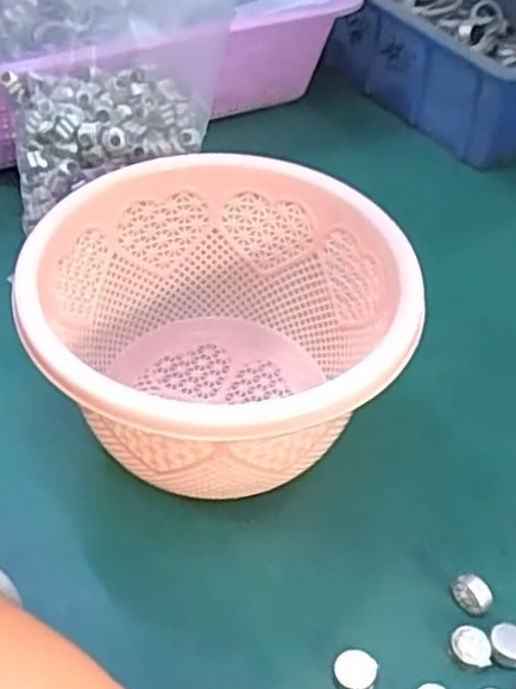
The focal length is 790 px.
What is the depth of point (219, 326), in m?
0.278
